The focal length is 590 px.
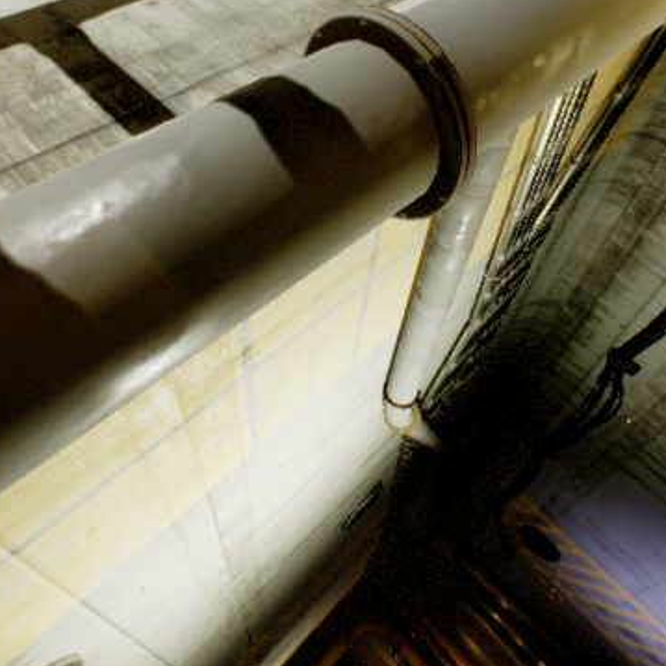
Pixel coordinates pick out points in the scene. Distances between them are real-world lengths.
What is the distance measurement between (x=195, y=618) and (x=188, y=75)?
5108mm

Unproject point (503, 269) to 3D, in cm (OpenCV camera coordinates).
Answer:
(148, -58, 511)

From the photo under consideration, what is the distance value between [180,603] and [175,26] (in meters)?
4.39

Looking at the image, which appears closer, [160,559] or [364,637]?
[160,559]

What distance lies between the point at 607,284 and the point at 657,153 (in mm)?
1943

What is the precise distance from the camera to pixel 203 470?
3517 millimetres

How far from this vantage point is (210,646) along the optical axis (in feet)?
24.3

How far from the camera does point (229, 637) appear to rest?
7948 mm

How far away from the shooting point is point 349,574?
585 inches

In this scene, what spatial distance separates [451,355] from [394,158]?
5058 mm

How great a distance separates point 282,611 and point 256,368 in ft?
26.8

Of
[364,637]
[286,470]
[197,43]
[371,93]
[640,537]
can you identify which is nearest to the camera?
[371,93]

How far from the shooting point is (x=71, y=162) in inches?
77.6

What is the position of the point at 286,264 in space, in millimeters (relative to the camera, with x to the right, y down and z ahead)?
(-105, -166, 1346)

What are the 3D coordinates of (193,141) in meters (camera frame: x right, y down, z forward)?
(-0.30, -0.41, 1.22)

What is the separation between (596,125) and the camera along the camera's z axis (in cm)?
451

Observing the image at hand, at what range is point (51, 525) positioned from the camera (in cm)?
267

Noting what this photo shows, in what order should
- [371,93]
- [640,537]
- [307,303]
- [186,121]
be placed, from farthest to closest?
[640,537] → [307,303] → [371,93] → [186,121]

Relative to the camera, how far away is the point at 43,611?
3.23 metres

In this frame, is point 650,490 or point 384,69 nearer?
point 384,69

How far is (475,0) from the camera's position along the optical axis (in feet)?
5.31

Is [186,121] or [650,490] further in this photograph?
[650,490]

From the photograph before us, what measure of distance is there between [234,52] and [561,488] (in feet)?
33.4
